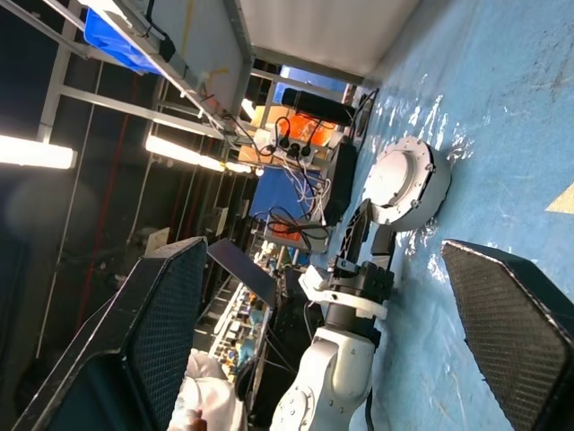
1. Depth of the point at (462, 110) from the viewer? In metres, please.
roughly 0.341 metres
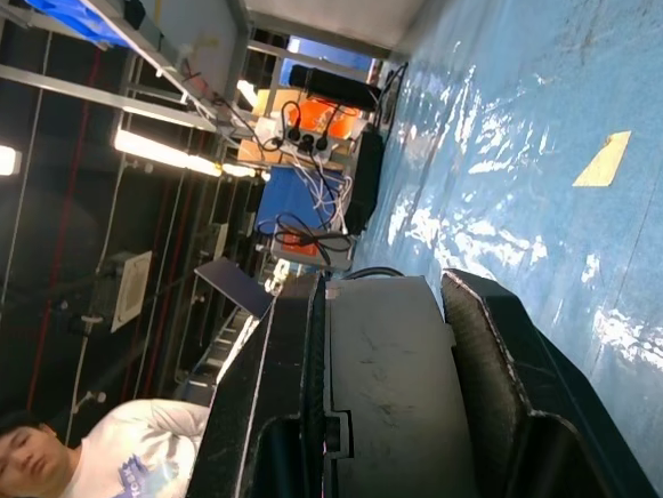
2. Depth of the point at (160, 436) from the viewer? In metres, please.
roughly 1.230 metres
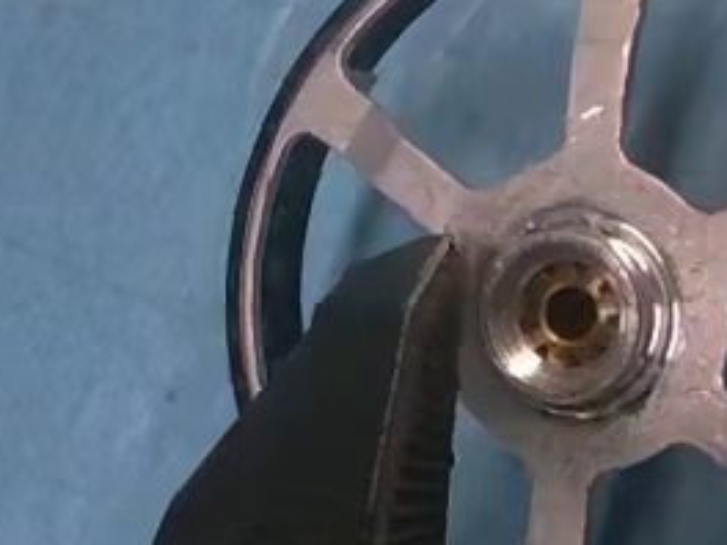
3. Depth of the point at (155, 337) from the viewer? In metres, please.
roughly 0.161 metres
